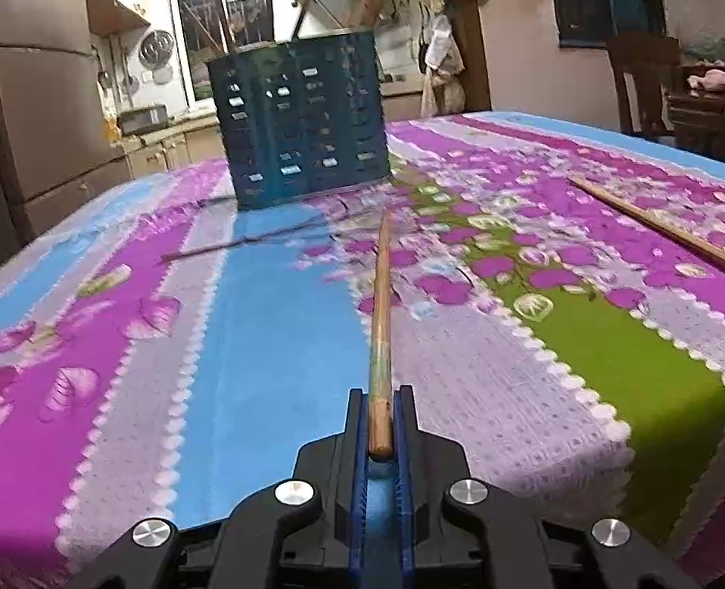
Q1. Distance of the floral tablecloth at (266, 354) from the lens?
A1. Close to 18.7 centimeters.

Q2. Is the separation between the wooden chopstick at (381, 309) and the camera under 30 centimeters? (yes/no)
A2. yes

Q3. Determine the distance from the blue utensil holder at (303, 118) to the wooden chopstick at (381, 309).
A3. About 24.4 centimeters, straight-line.

